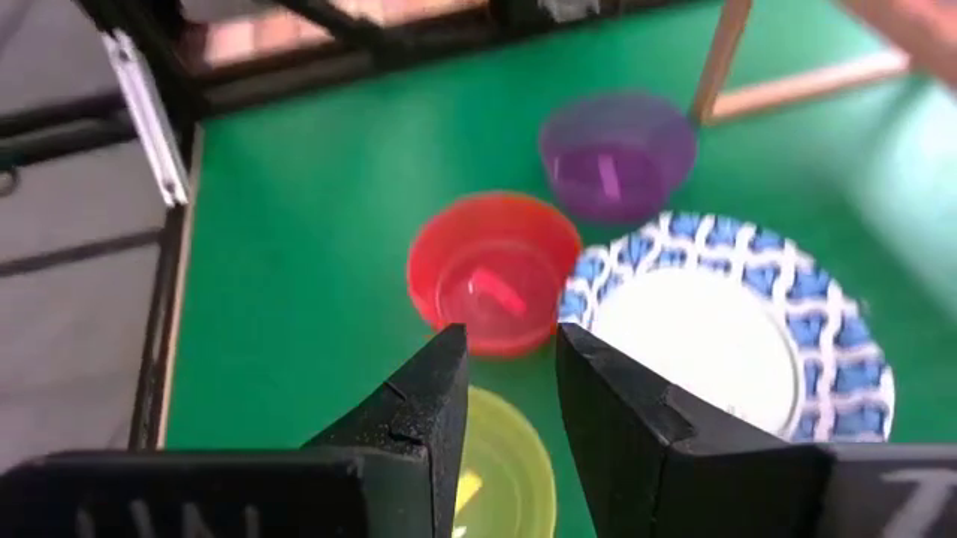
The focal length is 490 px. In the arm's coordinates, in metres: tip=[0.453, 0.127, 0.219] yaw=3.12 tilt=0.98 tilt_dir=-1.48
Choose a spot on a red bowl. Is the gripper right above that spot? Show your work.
Red bowl: at (494, 253)
Where the gripper would land: (556, 509)
Gap right in the image: about -0.032 m
Gap up in the image: about 0.178 m
Image right, in the arm's axes = (cos(yaw), sin(yaw)) = (cos(3.12), sin(3.12)) = (-1.000, 0.022)
Image up, in the arm's axes = (-sin(yaw), cos(yaw)) = (-0.022, -1.000)
Move = gap right * image right + gap up * image up = -0.032 * (-1.000, 0.022) + 0.178 * (-0.022, -1.000) = (0.028, -0.179) m
Target = tip + move = (0.453, 0.127) + (0.028, -0.179) = (0.481, -0.052) m
Length of the move = sqrt(0.028^2 + (-0.179)^2) = 0.181 m
Lined up (within 0.02 m)? 0.181 >= 0.02, so no
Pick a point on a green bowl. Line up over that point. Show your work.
Green bowl: at (506, 508)
Where the gripper would land: (556, 509)
Gap right in the image: about -0.029 m
Gap up in the image: about 0.002 m
Image right, in the arm's axes = (cos(yaw), sin(yaw)) = (cos(3.12), sin(3.12)) = (-1.000, 0.022)
Image up, in the arm's axes = (-sin(yaw), cos(yaw)) = (-0.022, -1.000)
Move = gap right * image right + gap up * image up = -0.029 * (-1.000, 0.022) + 0.002 * (-0.022, -1.000) = (0.029, -0.003) m
Target = tip + move = (0.453, 0.127) + (0.029, -0.003) = (0.482, 0.124) m
Length of the move = sqrt(0.029^2 + (-0.003)^2) = 0.029 m
Lined up already (within 0.02 m)? 0.029 >= 0.02, so no
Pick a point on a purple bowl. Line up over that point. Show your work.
Purple bowl: at (616, 142)
Where the gripper would land: (556, 509)
Gap right in the image: about 0.077 m
Gap up in the image: about 0.284 m
Image right, in the arm's axes = (cos(yaw), sin(yaw)) = (cos(3.12), sin(3.12)) = (-1.000, 0.022)
Image up, in the arm's axes = (-sin(yaw), cos(yaw)) = (-0.022, -1.000)
Move = gap right * image right + gap up * image up = 0.077 * (-1.000, 0.022) + 0.284 * (-0.022, -1.000) = (-0.083, -0.282) m
Target = tip + move = (0.453, 0.127) + (-0.083, -0.282) = (0.370, -0.155) m
Length of the move = sqrt((-0.083)^2 + (-0.282)^2) = 0.294 m
Lined up already (within 0.02 m)? 0.294 >= 0.02, so no
